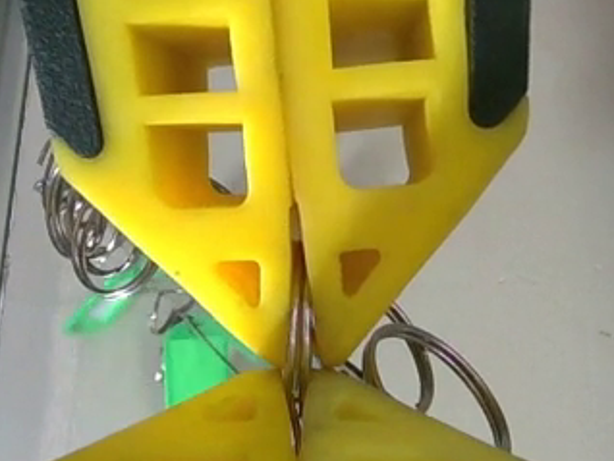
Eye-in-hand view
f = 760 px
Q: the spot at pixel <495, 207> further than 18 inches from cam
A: No.
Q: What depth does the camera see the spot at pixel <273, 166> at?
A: 3.2 inches.
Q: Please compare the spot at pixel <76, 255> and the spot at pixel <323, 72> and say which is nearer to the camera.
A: The spot at pixel <323, 72>.
